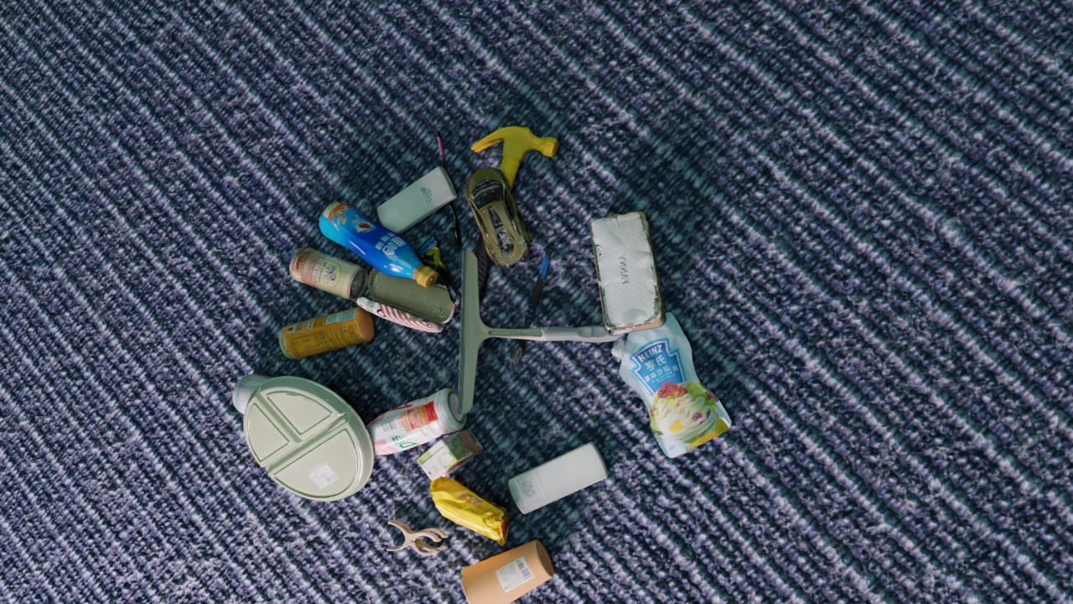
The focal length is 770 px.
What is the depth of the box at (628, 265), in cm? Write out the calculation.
Endpoints: (614, 215), (636, 330)
Physical span ≈ 17.0 cm
Span in pixels = √((636 - 614)² + (330 - 215)²) = 117 px
Distance = focal length · physical span / span in pixels = 770 · 17.0 / 117 = 111.9 cm
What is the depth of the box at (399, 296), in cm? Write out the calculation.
Endpoints: (361, 292), (453, 314)
Physical span ≈ 14.7 cm
Span in pixels = √((453 - 361)² + (314 - 292)²) = 95 px
Distance = focal length · physical span / span in pixels = 770 · 14.7 / 95 = 119.1 cm
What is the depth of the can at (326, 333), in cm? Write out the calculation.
Endpoints: (279, 345), (374, 322)
Physical span ≈ 15.8 cm
Span in pixels = √((374 - 279)² + (345 - 322)²) = 98 px
Distance = focal length · physical span / span in pixels = 770 · 15.8 / 98 = 124.1 cm
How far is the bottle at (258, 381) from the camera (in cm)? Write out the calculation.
Endpoints: (237, 410), (318, 383)
Physical span ≈ 13.8 cm
Span in pixels = √((318 - 237)² + (410 - 383)²) = 85 px
Distance = focal length · physical span / span in pixels = 770 · 13.8 / 85 = 125.0 cm
